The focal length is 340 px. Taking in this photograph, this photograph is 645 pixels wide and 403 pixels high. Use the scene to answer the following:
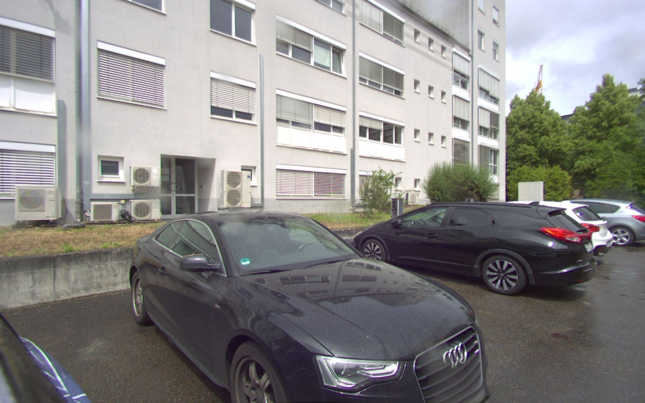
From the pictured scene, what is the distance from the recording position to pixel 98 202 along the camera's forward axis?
978cm

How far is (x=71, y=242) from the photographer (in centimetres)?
573

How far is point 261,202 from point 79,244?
8035 millimetres

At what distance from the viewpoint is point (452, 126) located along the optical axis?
24.4 m

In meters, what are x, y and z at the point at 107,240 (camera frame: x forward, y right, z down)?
(6.28, -3.94, 0.73)

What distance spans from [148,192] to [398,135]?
1483 centimetres

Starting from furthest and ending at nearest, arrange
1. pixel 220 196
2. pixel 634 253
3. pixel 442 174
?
pixel 442 174 > pixel 220 196 > pixel 634 253

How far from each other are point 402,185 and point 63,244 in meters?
17.5

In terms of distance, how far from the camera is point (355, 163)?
17243 millimetres

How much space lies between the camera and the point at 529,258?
5.09m

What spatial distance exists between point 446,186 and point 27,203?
15044 millimetres

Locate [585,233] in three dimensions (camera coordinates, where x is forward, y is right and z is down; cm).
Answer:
(487, 390, 47)

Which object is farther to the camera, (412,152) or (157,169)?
(412,152)

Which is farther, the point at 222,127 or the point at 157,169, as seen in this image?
the point at 222,127

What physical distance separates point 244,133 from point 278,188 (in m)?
2.62

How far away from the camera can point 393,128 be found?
19698 millimetres

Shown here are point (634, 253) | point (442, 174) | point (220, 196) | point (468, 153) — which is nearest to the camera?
point (634, 253)

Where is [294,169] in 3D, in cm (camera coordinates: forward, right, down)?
(1461, -99, -133)

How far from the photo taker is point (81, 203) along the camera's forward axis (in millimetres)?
9436

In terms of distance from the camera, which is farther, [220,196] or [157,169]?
[220,196]

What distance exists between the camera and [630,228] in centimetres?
1047

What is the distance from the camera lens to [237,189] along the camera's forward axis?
1208 cm

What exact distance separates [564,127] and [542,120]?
385 centimetres
